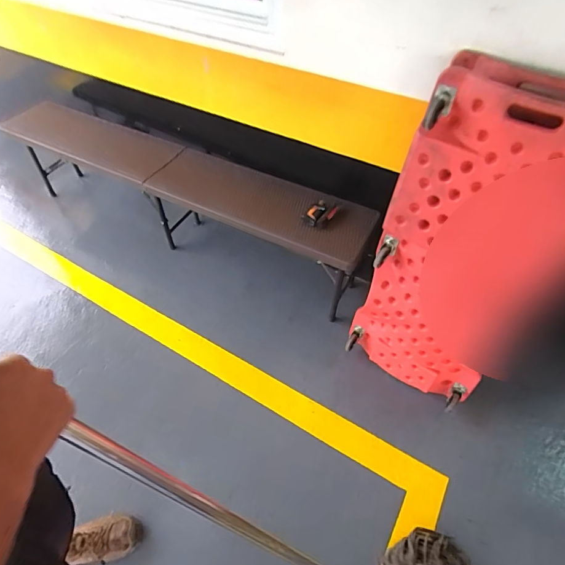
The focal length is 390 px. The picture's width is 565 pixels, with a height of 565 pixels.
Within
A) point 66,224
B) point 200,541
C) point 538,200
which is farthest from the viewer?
point 66,224

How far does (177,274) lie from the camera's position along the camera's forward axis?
6.119 feet

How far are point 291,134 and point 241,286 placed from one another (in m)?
0.689

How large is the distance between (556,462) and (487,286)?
2.342ft

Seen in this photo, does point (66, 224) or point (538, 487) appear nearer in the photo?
point (538, 487)

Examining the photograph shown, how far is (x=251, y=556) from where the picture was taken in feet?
3.811

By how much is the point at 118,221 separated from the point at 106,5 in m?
0.978

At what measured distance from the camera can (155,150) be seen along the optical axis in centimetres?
169.3

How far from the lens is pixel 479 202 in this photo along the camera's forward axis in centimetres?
102.0

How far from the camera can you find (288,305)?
1662mm

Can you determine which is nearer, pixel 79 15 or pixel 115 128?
pixel 79 15

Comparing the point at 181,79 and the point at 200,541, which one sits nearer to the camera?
the point at 200,541

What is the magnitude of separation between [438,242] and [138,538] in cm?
124.2

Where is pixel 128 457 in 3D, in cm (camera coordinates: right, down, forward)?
(-19.6, 22.2, 49.5)

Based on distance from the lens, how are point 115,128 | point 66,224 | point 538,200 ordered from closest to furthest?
point 538,200 → point 115,128 → point 66,224

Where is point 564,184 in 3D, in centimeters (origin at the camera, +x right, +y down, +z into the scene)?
(69.8, -24.4, 95.5)

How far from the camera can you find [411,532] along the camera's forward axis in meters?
1.194

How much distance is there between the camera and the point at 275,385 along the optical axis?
1479 mm

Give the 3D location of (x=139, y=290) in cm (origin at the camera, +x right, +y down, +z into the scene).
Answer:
(-69.8, 3.8, 188.0)

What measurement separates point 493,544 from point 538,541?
0.141 metres

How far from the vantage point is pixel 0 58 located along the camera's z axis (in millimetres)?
2053

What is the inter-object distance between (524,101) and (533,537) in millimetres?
1262

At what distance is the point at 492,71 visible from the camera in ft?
3.189
